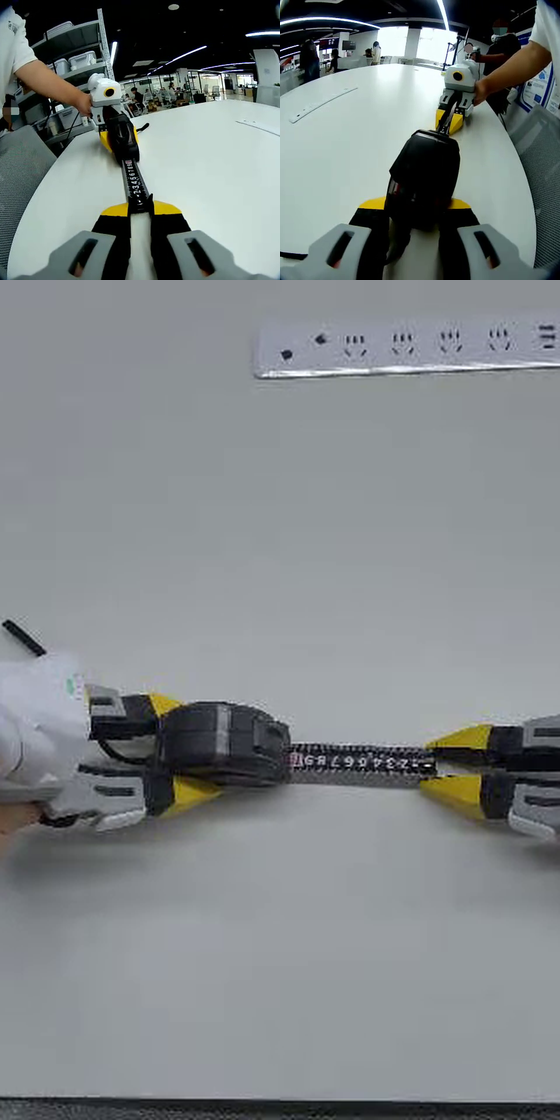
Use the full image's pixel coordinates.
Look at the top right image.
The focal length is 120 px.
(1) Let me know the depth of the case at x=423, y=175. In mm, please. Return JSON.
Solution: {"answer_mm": 71}
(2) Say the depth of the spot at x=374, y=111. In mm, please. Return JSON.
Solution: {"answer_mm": 283}
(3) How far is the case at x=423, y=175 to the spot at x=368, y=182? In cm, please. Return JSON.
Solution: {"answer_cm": 9.9}
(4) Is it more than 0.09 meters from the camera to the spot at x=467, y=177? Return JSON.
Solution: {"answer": true}
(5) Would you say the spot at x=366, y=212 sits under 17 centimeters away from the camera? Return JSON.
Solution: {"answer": true}
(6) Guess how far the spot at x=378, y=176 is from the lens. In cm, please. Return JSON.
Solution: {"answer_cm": 14.8}
